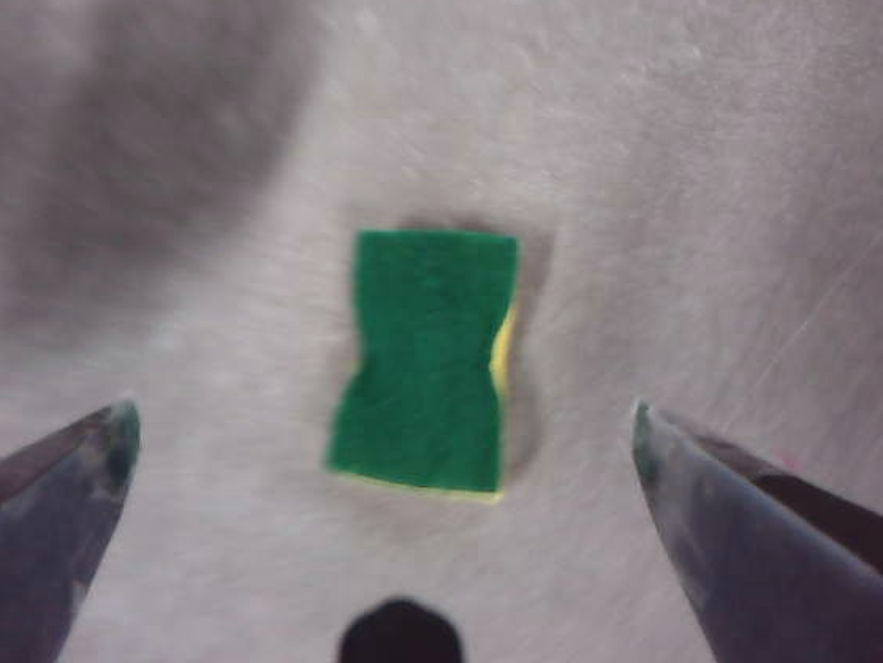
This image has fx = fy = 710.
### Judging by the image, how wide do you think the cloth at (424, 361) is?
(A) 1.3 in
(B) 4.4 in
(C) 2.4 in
(C)

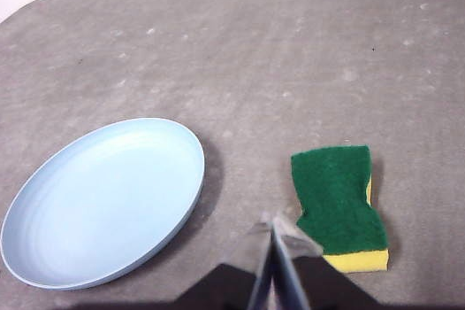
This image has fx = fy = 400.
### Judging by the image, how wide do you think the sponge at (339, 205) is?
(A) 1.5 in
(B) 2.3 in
(B)

